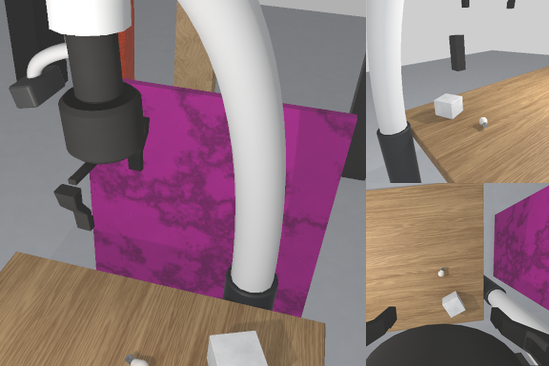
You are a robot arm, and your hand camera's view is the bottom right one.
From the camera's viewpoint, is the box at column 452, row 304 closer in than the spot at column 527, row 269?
yes
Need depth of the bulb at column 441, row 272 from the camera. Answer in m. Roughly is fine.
Its depth is about 0.39 meters.
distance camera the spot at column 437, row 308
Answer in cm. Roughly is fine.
I'd say 45 centimeters.
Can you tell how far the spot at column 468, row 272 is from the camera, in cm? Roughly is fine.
The camera is 43 centimeters from the spot at column 468, row 272.
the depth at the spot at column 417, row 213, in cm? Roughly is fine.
That's 34 centimeters.
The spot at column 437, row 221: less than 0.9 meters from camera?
yes
